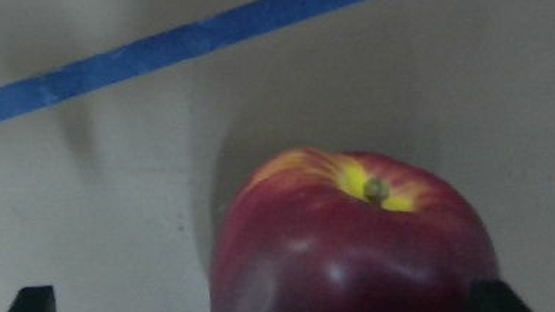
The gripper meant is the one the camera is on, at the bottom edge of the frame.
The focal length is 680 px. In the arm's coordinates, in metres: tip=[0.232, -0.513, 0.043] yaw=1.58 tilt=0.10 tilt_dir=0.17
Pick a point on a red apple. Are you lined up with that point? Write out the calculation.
Red apple: at (351, 254)
Spot straight below the gripper: (257, 299)
Error right in the picture ≈ 0.020 m
Error up in the picture ≈ 0.017 m
Picture right, in the arm's axes = (cos(yaw), sin(yaw)) = (cos(1.58), sin(1.58)) = (-0.009, 1.000)
Picture up, in the arm's axes = (-sin(yaw), cos(yaw)) = (-1.000, -0.009)
Move = error right × picture right + error up × picture up = 0.020 × (-0.009, 1.000) + 0.017 × (-1.000, -0.009) = (-0.017, 0.020) m
Goal = tip + move = (0.232, -0.513) + (-0.017, 0.020) = (0.215, -0.493) m
Length of the move = √((-0.017)² + 0.020²) = 0.026 m
Lined up (within 0.02 m)? 0.026 ≥ 0.02, so no
